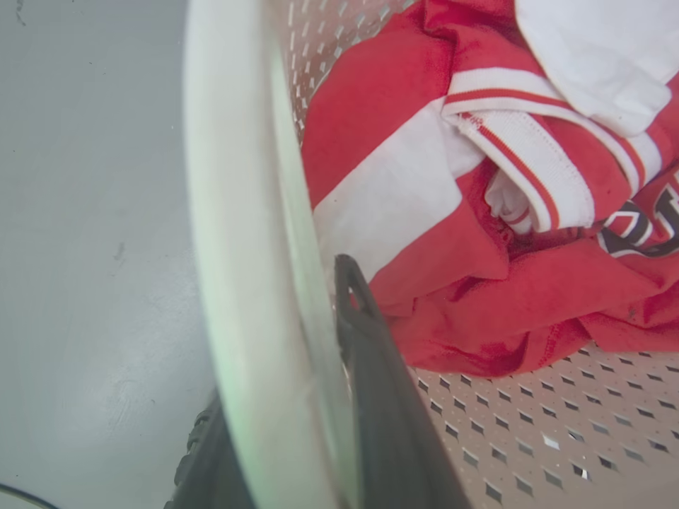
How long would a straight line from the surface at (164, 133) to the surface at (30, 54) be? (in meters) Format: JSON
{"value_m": 0.175}
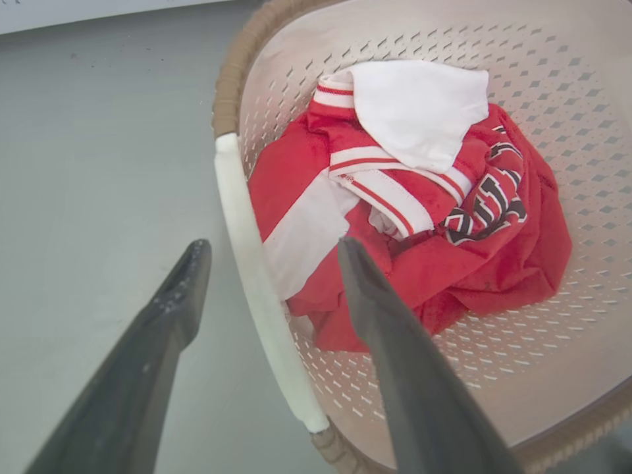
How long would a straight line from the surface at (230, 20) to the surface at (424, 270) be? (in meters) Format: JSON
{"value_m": 0.289}
